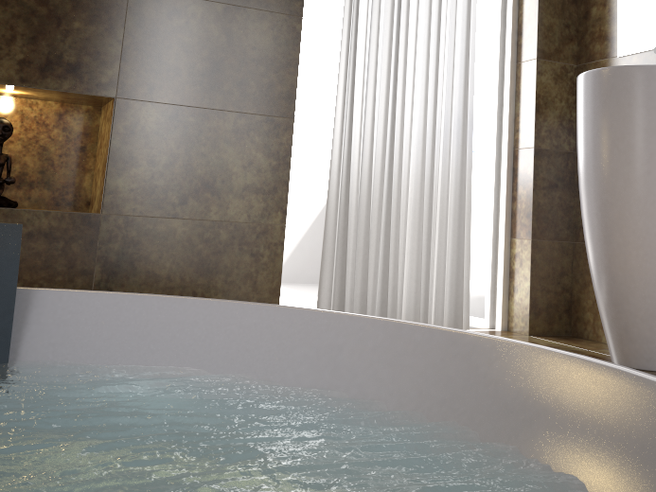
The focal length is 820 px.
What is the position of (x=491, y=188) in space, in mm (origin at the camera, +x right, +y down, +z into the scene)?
(669, -230, 3336)

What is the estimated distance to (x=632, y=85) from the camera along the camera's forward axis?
2.37 m

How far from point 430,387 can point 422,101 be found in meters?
1.70

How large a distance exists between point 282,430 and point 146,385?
0.35 meters

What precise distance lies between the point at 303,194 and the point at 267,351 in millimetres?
3873

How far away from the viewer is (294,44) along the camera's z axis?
276cm

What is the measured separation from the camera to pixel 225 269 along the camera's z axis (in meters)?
2.71

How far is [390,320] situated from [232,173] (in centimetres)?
131

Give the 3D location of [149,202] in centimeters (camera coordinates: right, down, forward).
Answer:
(-55, -14, 261)

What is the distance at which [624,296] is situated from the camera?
2.47 m

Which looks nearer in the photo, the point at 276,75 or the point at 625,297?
the point at 625,297

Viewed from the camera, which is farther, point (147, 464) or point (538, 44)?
point (538, 44)

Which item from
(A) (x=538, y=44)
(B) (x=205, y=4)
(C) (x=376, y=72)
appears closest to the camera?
(B) (x=205, y=4)

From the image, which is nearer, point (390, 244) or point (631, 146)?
point (631, 146)

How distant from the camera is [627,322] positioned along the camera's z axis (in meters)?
2.48

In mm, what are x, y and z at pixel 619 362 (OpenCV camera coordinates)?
(884, 349, 2547)

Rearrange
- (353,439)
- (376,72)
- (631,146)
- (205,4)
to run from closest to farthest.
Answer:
(353,439) < (631,146) < (205,4) < (376,72)

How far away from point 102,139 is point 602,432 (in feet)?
6.70

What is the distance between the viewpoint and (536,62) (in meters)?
3.15

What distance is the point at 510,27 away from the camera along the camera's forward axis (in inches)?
128

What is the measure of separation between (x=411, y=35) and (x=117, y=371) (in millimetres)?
1772

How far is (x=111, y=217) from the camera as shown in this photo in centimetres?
257

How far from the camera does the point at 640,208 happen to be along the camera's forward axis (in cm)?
239
